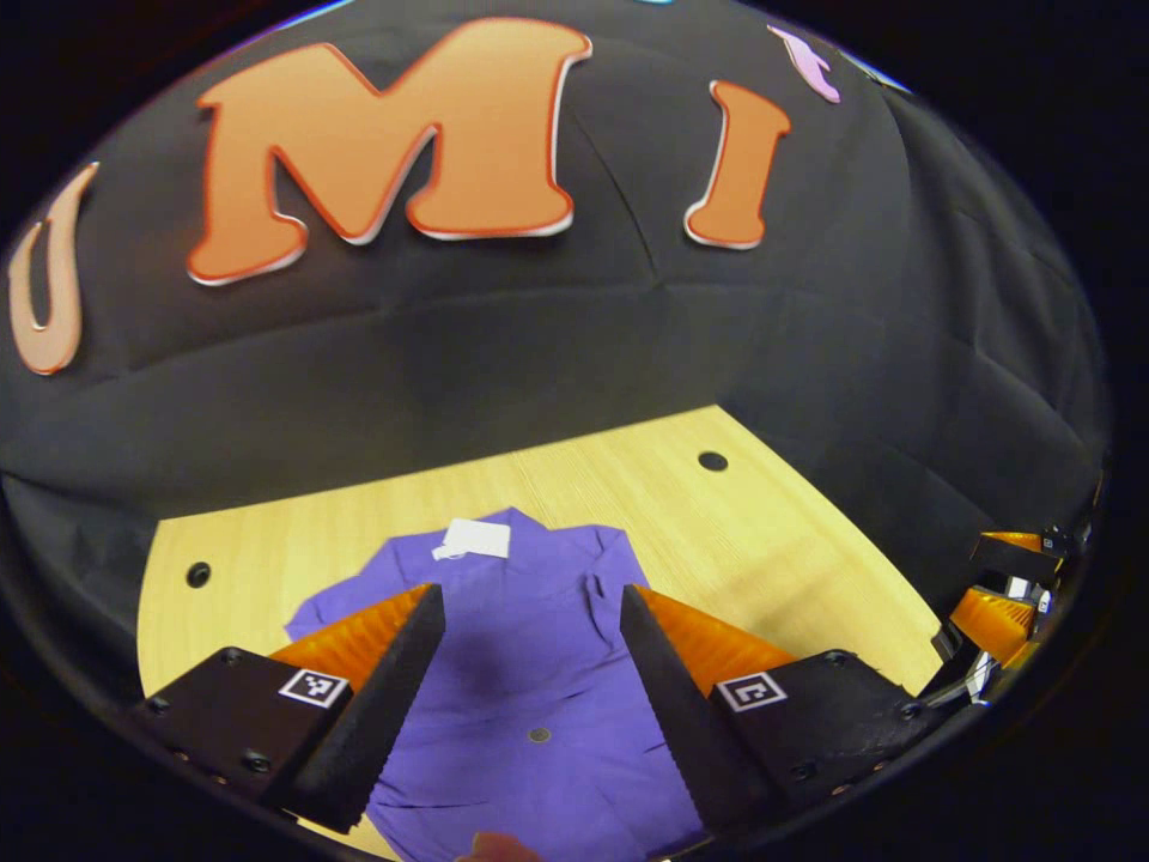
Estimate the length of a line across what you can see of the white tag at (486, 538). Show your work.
Real size ~ 9.4 cm
Opposite edges: (442, 540), (511, 537)
Apparent size = sqrt((511 - 442)**2 + (540 - 537)**2) = 69 px
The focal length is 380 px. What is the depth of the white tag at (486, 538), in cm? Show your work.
Depth = focal length * real size / apparent size = 380 * 9.4 / 69 = 51.8 cm
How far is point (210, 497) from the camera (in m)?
0.465
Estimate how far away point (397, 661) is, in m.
0.088
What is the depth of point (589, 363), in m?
0.522
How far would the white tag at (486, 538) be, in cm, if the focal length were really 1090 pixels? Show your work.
Depth = focal length * real size / apparent size = 1090 * 9.4 / 69 = 148.5 cm
